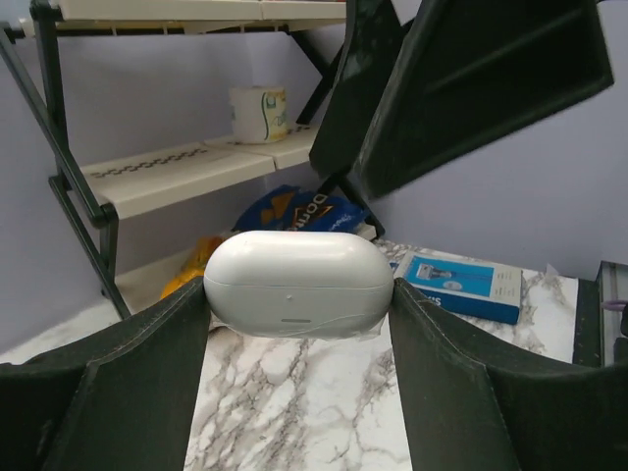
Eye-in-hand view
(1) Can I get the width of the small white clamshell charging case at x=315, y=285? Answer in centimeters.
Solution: 3.6
